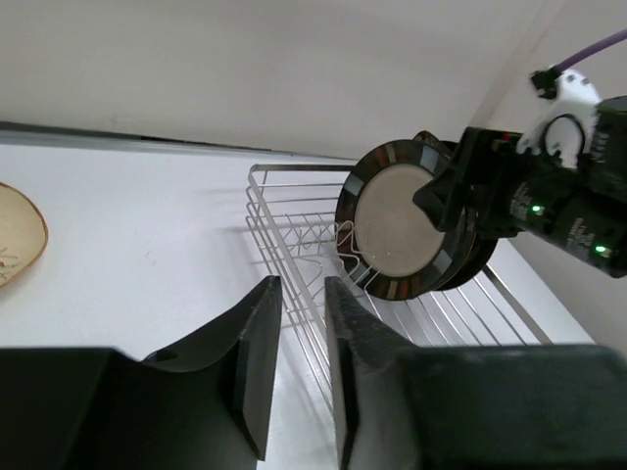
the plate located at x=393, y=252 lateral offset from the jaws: right 11.5 centimetres
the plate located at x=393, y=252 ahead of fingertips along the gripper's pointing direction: 24.6 centimetres
